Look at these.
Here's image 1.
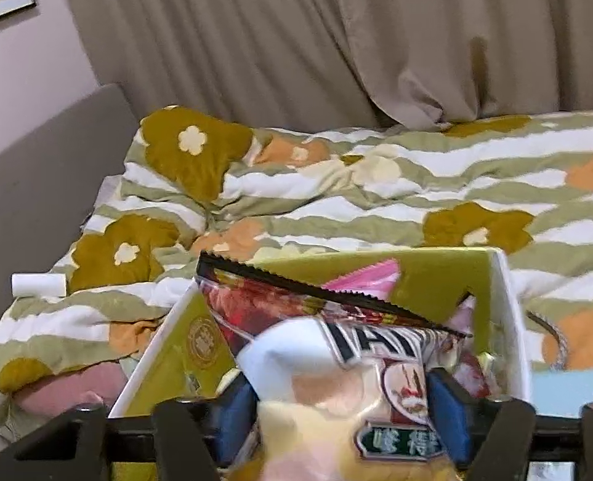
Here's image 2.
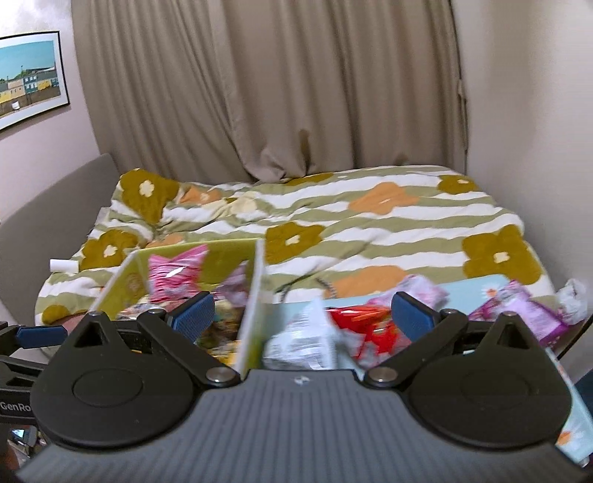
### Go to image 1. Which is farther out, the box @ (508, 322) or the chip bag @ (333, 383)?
The box

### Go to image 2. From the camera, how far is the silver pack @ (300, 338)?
28.6 centimeters

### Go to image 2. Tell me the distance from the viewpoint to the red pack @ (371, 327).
30.5 centimeters

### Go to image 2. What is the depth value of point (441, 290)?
36.5 centimeters

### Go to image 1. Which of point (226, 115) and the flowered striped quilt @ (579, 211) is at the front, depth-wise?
The flowered striped quilt @ (579, 211)

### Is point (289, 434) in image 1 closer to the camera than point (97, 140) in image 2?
Yes

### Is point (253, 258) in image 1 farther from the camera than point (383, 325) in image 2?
Yes

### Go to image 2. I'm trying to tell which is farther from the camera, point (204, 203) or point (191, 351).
Point (204, 203)

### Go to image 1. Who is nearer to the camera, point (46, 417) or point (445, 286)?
Point (445, 286)

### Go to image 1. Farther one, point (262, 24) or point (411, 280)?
Point (262, 24)

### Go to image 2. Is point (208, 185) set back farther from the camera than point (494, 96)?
Yes

